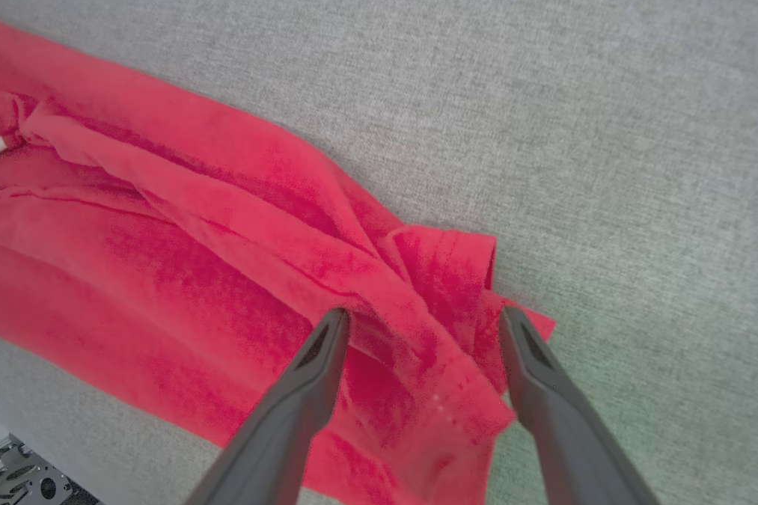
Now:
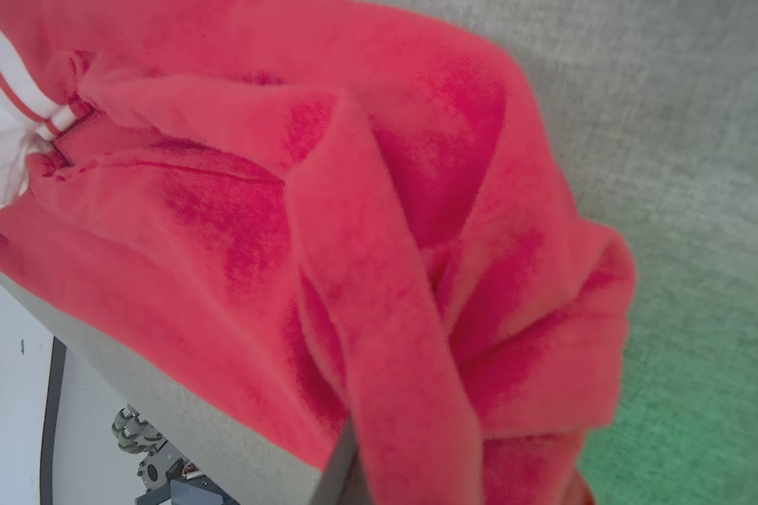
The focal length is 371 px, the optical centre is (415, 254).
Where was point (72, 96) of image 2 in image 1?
[8, 130]
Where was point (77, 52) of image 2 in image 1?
[20, 96]
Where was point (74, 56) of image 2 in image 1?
[17, 99]
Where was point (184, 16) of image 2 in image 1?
[132, 85]
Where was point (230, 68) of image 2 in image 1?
[167, 127]
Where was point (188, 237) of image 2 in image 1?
[116, 250]
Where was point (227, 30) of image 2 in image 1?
[168, 101]
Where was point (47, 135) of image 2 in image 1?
out of view
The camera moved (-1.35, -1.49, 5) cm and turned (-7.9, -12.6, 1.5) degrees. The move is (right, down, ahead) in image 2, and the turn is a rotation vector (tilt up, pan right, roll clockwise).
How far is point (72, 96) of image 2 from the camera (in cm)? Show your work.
Match in image 1: (8, 130)
Lens distortion: too large to triangulate
Depth by eye ≈ 15.1 cm
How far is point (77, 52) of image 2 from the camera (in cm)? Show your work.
Match in image 1: (20, 96)
Lens distortion: too large to triangulate
Depth by eye ≈ 14.3 cm
